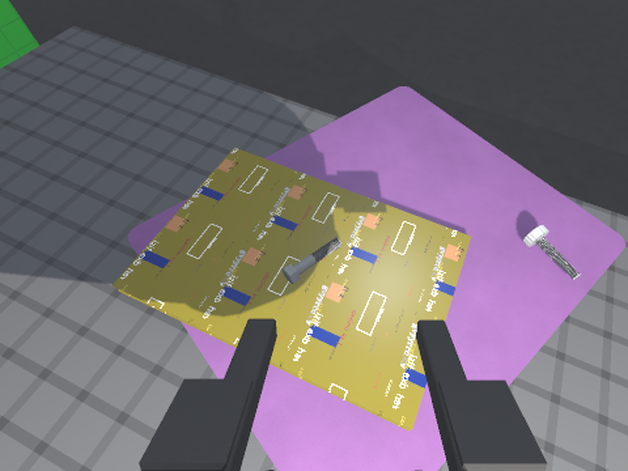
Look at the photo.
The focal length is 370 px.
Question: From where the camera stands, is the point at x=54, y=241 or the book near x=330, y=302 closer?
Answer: the book near x=330, y=302

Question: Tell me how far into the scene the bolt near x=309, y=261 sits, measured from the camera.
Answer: roughly 256 mm

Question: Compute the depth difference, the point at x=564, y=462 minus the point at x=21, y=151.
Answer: roughly -150 mm

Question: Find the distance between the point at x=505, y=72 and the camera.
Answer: roughly 1759 mm

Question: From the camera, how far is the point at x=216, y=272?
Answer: roughly 265 mm

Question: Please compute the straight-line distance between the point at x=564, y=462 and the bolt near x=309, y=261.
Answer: roughly 197 mm

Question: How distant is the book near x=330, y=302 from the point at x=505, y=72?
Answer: roughly 1988 mm

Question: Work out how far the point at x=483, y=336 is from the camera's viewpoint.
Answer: roughly 241 mm

